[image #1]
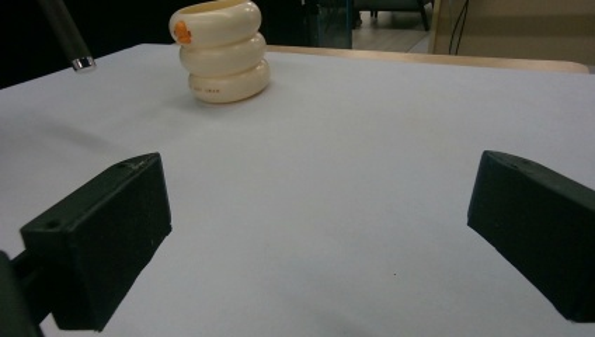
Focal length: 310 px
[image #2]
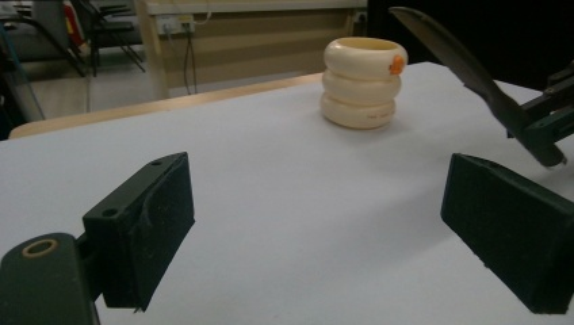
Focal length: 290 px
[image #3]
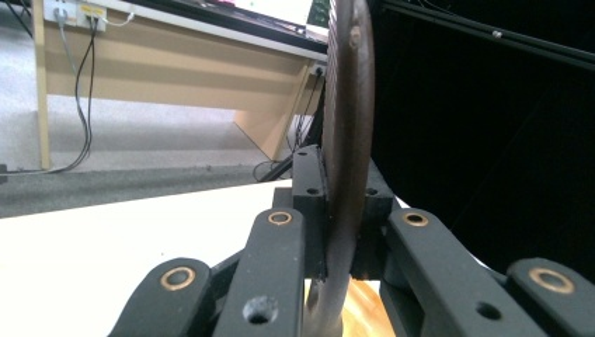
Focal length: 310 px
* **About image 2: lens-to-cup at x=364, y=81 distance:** 352 mm
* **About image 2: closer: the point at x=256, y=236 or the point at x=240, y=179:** the point at x=256, y=236
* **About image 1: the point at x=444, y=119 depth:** 272 mm
